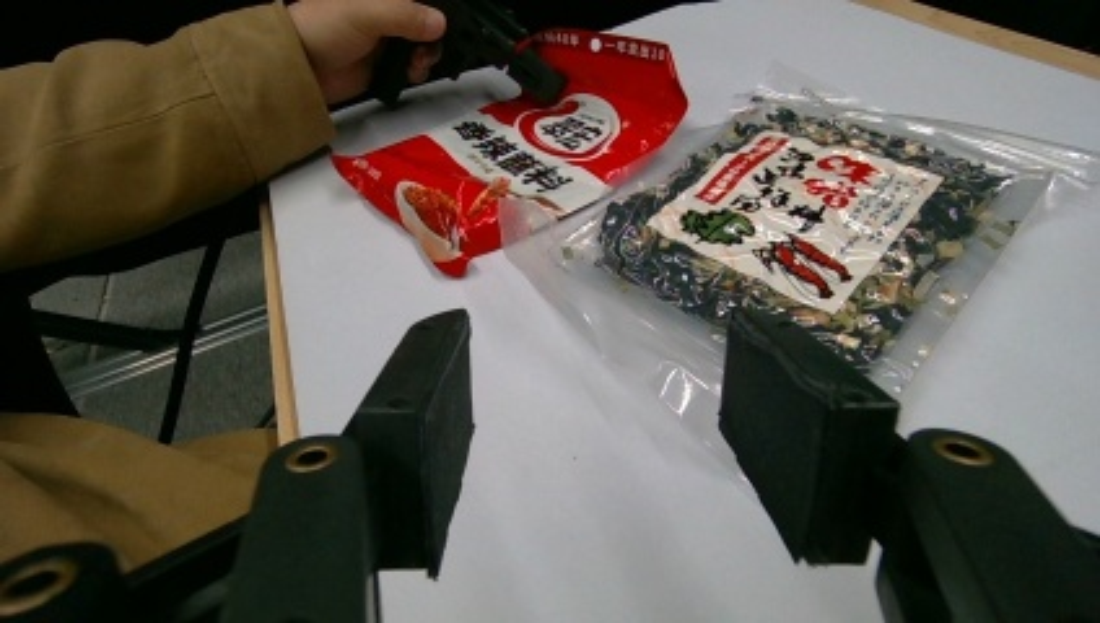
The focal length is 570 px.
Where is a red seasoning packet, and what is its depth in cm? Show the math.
Position in the image: (527, 151)
Opposite edges: (394, 220), (671, 55)
Apparent size = √((671 − 394)² + (220 − 55)²) = 322 px
Physical size ≈ 20.7 cm
Depth = focal length × physical size ÷ apparent size = 570 × 20.7 ÷ 322 = 36.6 cm
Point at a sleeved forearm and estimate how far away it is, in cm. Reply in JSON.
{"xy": [146, 128], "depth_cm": 35.0}
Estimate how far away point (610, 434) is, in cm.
22.7
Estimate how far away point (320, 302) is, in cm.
31.0
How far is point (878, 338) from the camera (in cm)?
22.7
